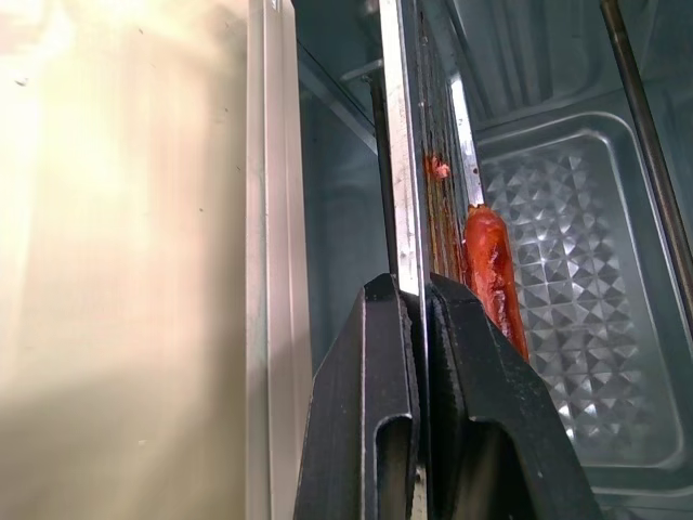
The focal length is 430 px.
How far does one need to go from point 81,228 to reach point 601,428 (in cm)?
29.7

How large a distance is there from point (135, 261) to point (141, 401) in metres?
0.048

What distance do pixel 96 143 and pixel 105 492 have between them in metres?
0.112

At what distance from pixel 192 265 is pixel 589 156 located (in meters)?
0.278

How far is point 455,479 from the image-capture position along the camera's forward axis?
61 mm

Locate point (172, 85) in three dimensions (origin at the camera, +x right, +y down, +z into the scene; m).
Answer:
(-0.070, -0.073, 0.178)

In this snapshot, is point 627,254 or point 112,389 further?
point 627,254

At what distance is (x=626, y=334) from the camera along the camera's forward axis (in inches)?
10.41

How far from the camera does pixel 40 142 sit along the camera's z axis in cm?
12.9

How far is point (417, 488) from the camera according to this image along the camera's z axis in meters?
0.069

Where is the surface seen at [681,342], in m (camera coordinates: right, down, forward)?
(0.199, 0.048, 0.246)

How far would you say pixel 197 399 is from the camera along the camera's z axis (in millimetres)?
153

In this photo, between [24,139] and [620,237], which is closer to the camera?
[24,139]

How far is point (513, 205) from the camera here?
0.316 m

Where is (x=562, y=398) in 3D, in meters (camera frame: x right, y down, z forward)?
(0.142, 0.089, 0.273)

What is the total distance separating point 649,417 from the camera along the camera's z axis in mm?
252

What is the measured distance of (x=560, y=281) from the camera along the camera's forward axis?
288 mm

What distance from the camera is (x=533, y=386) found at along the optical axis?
0.203ft

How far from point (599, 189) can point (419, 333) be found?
0.908ft

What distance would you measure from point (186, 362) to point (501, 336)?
12.1 cm

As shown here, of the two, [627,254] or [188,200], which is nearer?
[188,200]
